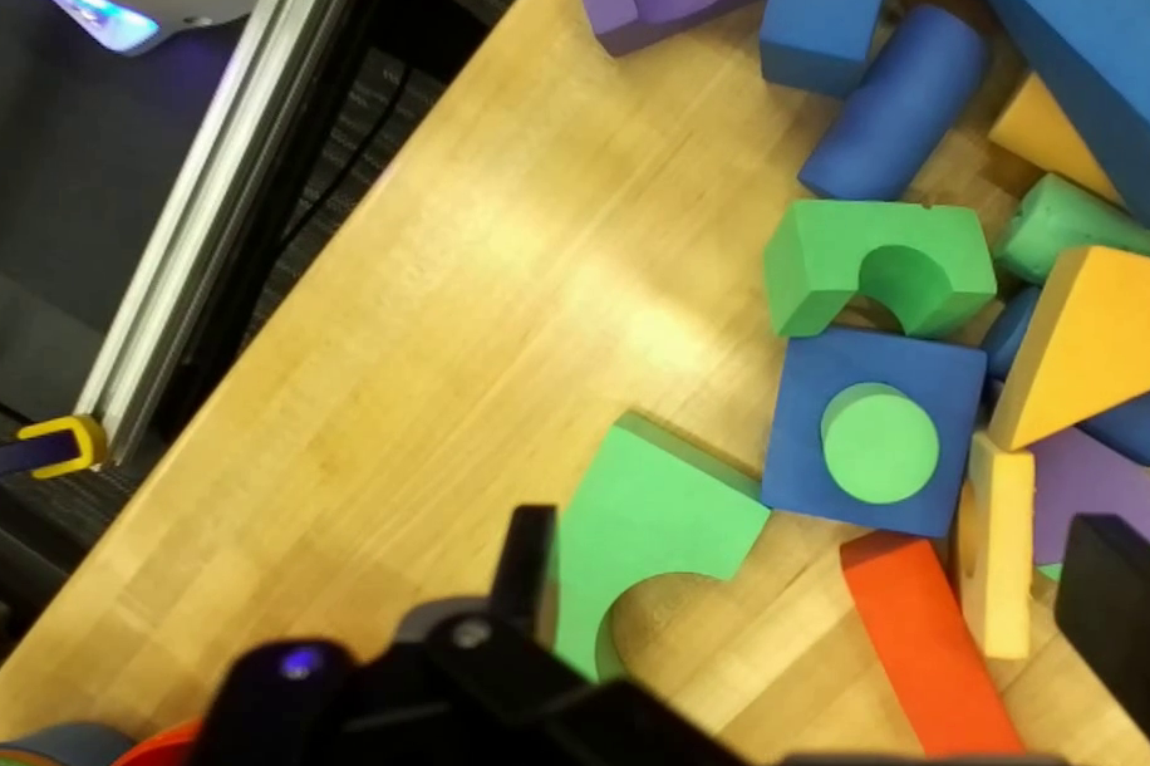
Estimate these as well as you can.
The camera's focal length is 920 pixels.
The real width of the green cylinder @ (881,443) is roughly 4.0 cm.
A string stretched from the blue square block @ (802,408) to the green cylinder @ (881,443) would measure 5.5 cm.
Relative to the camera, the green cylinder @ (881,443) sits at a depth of 31.6 cm.
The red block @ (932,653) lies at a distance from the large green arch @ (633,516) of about 13.4 cm.
